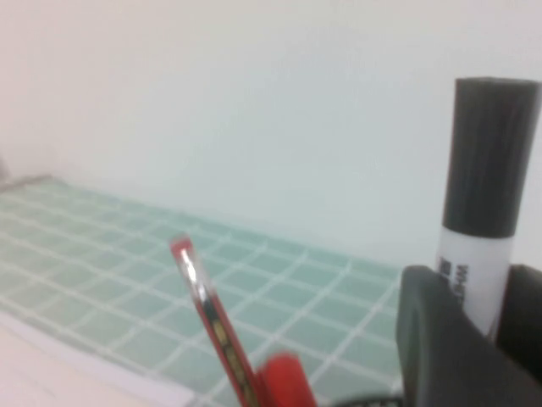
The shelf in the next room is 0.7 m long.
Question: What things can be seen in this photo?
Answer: There is a marker with a black top, a thin red and dark pencil-like stick, a red rounded object, dark gripper fingers, a pale green surface with a grid of light lines, and a white wall.

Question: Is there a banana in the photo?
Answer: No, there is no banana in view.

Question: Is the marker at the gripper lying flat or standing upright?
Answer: Roughly upright

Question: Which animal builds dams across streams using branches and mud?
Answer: Beavers build dams across streams using branches and mud.

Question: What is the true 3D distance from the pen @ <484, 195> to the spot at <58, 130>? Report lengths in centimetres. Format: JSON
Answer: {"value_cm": 72.6}

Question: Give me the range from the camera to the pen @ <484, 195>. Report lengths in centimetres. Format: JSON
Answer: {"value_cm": 10.2}

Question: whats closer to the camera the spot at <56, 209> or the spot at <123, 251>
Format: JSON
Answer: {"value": "spot at <123, 251>"}

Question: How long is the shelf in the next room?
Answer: 0.7 m

